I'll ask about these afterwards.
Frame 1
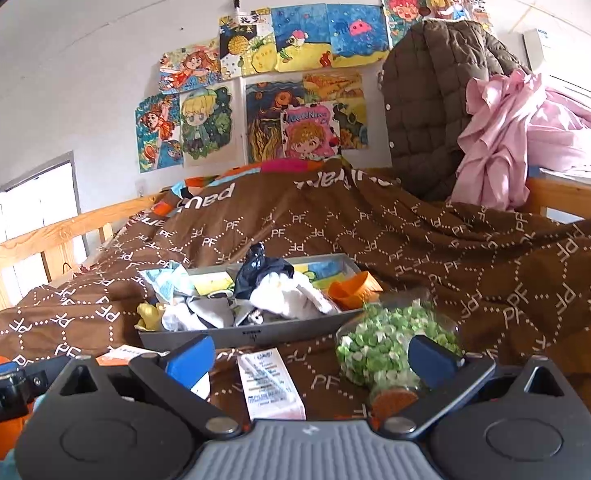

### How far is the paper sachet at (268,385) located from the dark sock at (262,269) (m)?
Approx. 0.176 metres.

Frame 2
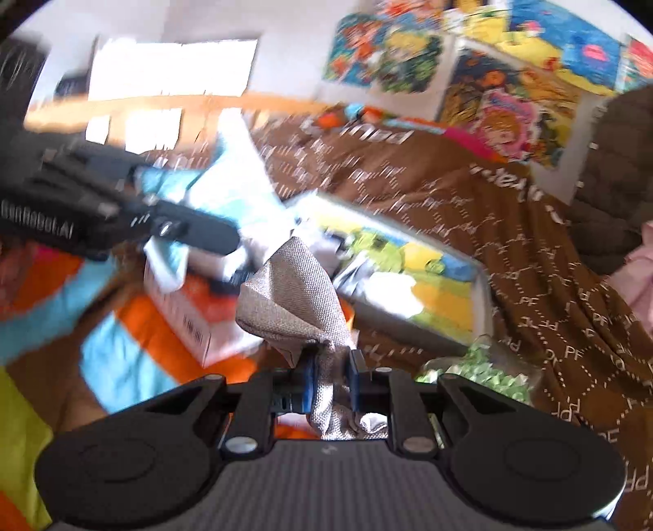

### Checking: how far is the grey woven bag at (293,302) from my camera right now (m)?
Approx. 0.139 metres.

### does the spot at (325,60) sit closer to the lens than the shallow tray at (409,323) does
No.

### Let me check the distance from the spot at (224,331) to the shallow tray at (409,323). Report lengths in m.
Approx. 0.194 metres.

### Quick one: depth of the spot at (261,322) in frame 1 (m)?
Approx. 0.386 metres.

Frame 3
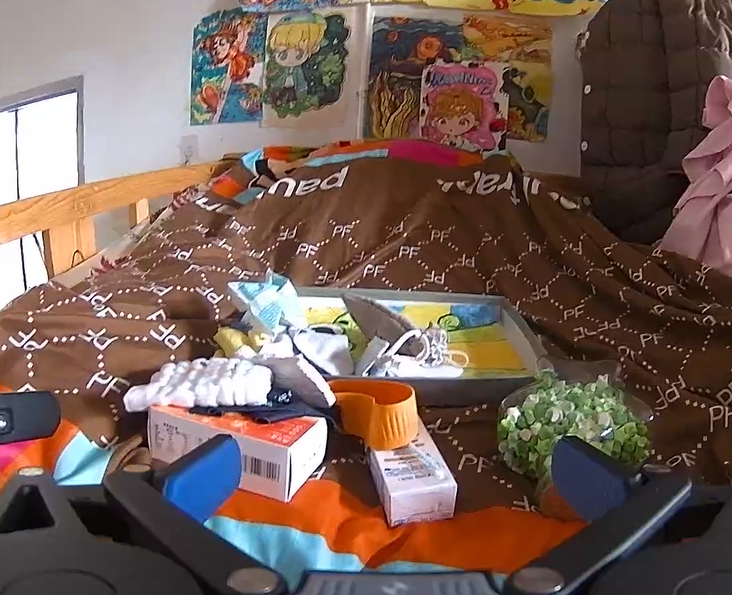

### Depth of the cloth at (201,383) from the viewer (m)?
Approx. 0.360 metres.

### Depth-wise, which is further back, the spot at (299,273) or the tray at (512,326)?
The spot at (299,273).

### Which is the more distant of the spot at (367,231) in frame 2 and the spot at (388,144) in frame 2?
The spot at (388,144) in frame 2.

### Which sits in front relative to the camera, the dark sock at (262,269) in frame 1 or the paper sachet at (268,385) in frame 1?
The paper sachet.

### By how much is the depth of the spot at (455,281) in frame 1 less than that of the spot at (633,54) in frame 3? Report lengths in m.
0.406 metres.

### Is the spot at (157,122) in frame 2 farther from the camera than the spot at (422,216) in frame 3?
No.

